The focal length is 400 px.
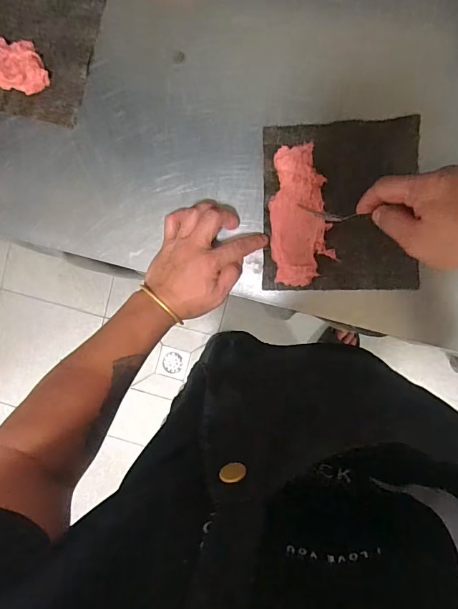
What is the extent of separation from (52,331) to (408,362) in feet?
3.853

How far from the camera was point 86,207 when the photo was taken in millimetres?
535

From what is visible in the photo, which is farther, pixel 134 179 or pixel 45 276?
pixel 45 276

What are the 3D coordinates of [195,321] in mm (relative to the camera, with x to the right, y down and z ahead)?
(-113, 57, 1322)

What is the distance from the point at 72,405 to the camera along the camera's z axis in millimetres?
366

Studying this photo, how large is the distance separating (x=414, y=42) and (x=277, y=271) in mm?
308

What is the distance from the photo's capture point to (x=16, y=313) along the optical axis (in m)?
1.377

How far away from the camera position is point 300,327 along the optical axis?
129.0cm

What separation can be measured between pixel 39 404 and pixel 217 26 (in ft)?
1.590

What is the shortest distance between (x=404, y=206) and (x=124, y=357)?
309 millimetres

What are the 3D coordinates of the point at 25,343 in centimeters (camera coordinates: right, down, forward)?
(-70.9, 13.7, 137.3)

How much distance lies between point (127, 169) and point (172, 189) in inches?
2.61

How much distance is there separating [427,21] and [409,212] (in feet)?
0.924

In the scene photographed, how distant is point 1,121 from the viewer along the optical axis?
0.541 meters

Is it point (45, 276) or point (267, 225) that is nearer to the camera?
point (267, 225)

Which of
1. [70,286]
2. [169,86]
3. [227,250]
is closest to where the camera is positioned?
[227,250]

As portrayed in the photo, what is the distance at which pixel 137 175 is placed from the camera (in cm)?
52.6

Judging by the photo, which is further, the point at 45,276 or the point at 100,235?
the point at 45,276

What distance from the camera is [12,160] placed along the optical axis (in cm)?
54.6

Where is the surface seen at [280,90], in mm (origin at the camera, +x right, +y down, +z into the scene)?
(62, -261, 510)

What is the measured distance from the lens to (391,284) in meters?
0.497

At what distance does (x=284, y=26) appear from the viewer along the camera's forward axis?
0.509 metres

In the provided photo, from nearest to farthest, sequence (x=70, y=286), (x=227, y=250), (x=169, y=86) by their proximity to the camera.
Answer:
(x=227, y=250)
(x=169, y=86)
(x=70, y=286)
